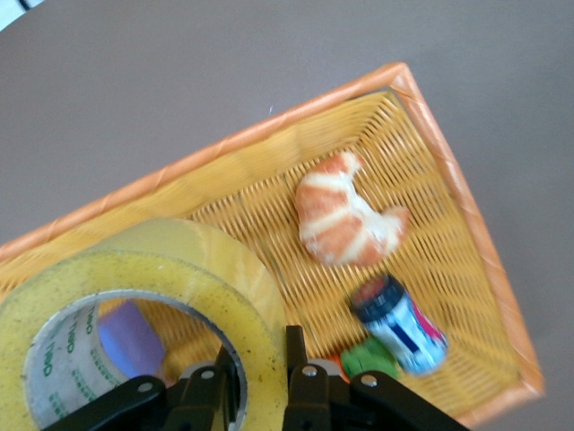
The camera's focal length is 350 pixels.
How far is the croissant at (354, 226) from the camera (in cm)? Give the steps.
Physical size ≈ 9.4 cm
Opposite edges: (307, 172), (382, 258)
Size in the image = √((382 - 307)² + (258 - 172)²) = 114 px
Depth = focal length · physical size / size in the image = 350 · 9.4 / 114 = 28.9 cm
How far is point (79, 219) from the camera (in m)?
0.257
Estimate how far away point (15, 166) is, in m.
0.321
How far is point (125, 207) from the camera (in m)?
0.261
